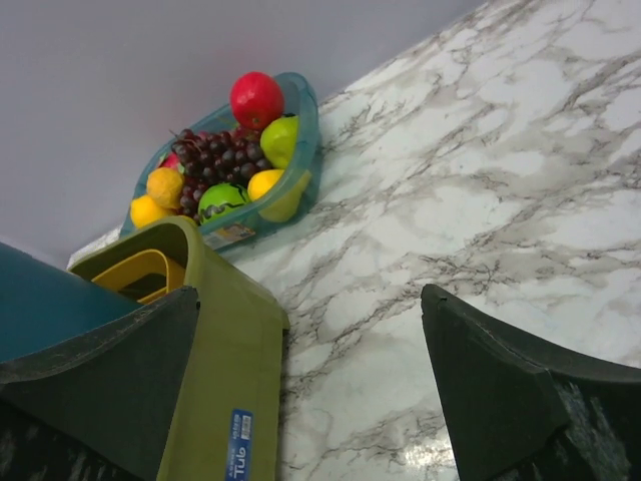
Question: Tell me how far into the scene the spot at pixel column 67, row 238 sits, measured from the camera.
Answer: 0.892 meters

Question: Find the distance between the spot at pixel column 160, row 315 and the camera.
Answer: 0.116 meters

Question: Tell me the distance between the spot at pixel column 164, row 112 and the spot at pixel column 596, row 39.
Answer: 0.601 meters

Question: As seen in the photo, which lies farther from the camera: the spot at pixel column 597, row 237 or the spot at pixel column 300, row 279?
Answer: The spot at pixel column 300, row 279

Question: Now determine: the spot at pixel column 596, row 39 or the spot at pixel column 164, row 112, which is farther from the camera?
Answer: The spot at pixel column 164, row 112

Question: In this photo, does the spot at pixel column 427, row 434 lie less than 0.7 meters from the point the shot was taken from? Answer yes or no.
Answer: Yes

